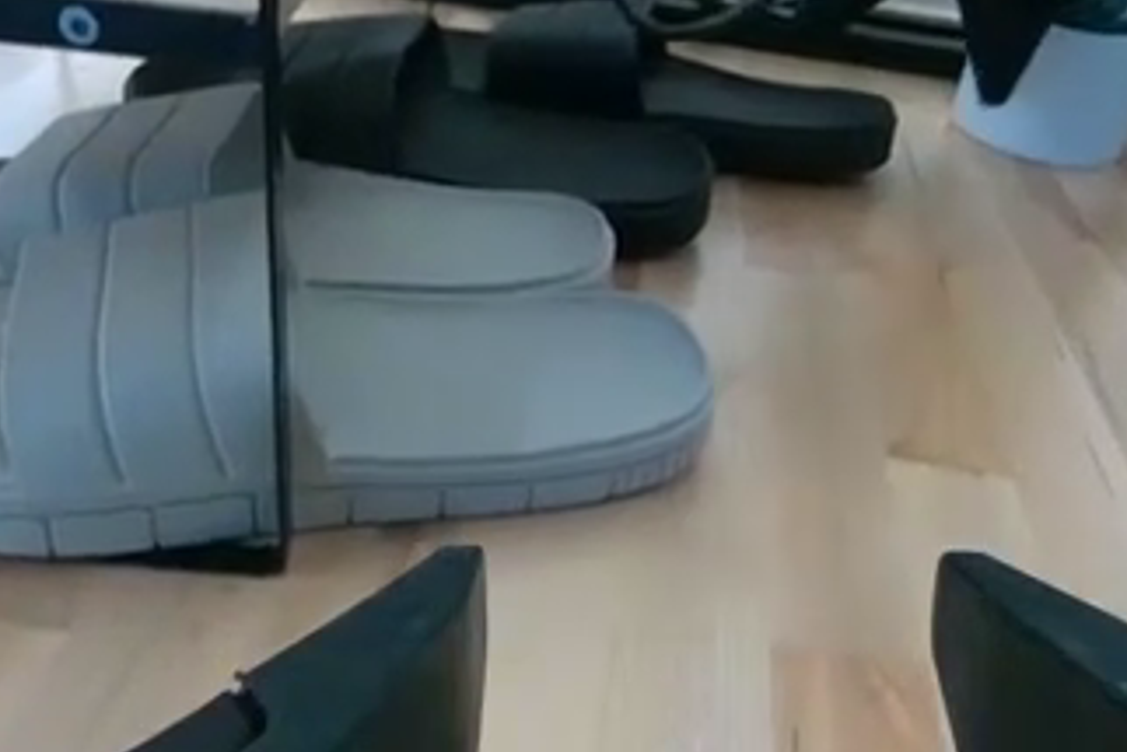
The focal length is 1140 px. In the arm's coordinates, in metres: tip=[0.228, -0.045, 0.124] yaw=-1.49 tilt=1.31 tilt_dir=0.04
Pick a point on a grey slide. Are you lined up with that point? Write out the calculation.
Grey slide: at (36, 417)
Where the gripper would land if it went straight down: below the image
Offset right in the image ~ -0.145 m
Offset up in the image ~ 0.155 m
Image right, in the arm's axes = (cos(yaw), sin(yaw)) = (cos(-1.49), sin(-1.49)) = (0.081, -0.997)
Image up, in the arm's axes = (-sin(yaw), cos(yaw)) = (0.997, 0.081)
Move = offset right * image right + offset up * image up = -0.145 * (0.081, -0.997) + 0.155 * (0.997, 0.081) = (0.143, 0.157) m
New position = tip + move = (0.228, -0.045) + (0.143, 0.157) = (0.371, 0.112) m
Distance to move = sqrt(0.143**2 + 0.157**2) = 0.212 m
Lined up (within 0.02 m)? 0.212 >= 0.02, so no
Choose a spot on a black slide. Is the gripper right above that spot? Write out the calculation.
Black slide: at (386, 120)
Where the gripper would land if it went straight down: below the image
Offset right in the image ~ -0.091 m
Offset up in the image ~ 0.368 m
Image right, in the arm's axes = (cos(yaw), sin(yaw)) = (cos(-1.49), sin(-1.49)) = (0.081, -0.997)
Image up, in the arm's axes = (-sin(yaw), cos(yaw)) = (0.997, 0.081)
Move = offset right * image right + offset up * image up = -0.091 * (0.081, -0.997) + 0.368 * (0.997, 0.081) = (0.360, 0.121) m
New position = tip + move = (0.228, -0.045) + (0.360, 0.121) = (0.588, 0.076) m
Distance to move = sqrt(0.360**2 + 0.121**2) = 0.380 m
Lined up (within 0.02 m)? 0.380 >= 0.02, so no
